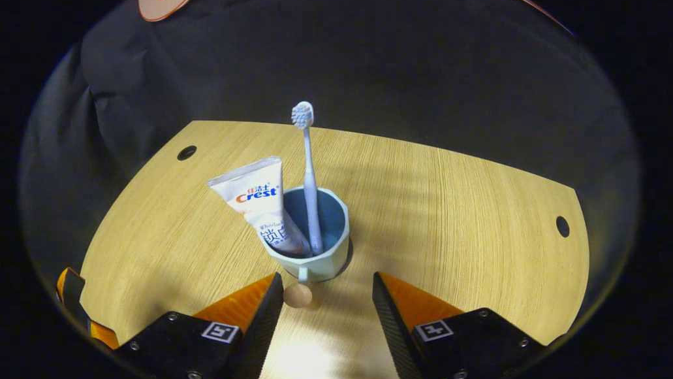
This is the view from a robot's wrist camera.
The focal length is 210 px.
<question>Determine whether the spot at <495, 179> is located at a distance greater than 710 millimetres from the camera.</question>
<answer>no</answer>
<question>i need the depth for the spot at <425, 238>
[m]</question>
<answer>0.318</answer>
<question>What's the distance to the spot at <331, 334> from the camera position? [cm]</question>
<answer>21.7</answer>
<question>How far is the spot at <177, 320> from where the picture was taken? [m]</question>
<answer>0.058</answer>
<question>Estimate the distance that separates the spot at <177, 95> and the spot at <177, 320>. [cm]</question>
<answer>60.7</answer>
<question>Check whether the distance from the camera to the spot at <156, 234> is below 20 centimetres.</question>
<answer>no</answer>
